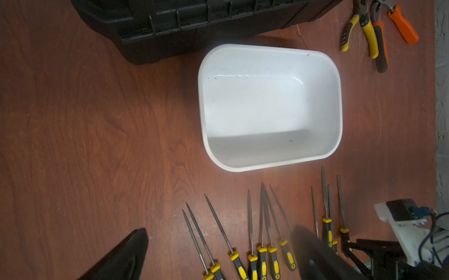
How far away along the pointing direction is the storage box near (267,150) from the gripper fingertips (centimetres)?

Roughly 19.6 cm

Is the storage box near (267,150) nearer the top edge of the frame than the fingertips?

Yes

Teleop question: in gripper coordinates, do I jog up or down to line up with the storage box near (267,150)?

Down

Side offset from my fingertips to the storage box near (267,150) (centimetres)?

Right 8.7 cm

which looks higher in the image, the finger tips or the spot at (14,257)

The finger tips

